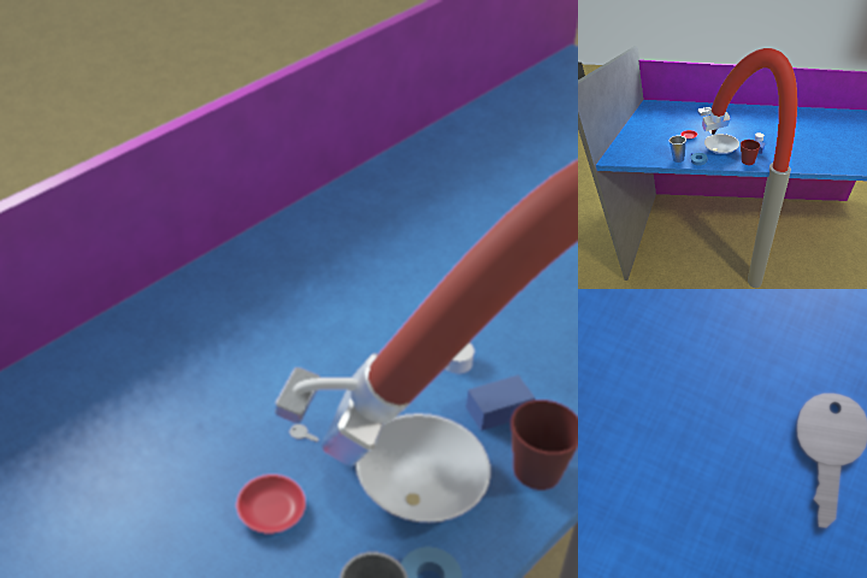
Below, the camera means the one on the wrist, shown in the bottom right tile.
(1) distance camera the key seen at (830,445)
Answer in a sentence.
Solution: The camera's distance to the key seen at (830,445) comes out to 11.7 centimeters.
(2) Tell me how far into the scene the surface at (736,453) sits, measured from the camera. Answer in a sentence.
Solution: Seen from the camera, the surface at (736,453) lies at a depth of 11.8 centimeters.
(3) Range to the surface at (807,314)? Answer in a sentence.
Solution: The surface at (807,314) has a depth from the camera of 12.7 centimeters.
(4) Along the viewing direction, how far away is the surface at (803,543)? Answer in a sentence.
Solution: Measured from the camera, the surface at (803,543) is 11.5 centimeters away.
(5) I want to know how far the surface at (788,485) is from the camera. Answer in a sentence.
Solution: The camera is separated from the surface at (788,485) by 11.7 centimeters.
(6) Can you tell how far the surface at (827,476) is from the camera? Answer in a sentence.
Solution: The camera is separated from the surface at (827,476) by 11.6 centimeters.
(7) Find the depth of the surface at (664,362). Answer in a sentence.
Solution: The surface at (664,362) has a depth from the camera of 12.1 centimeters.
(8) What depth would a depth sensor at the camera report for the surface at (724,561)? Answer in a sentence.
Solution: The surface at (724,561) appears at a camera distance of 11.2 centimeters.
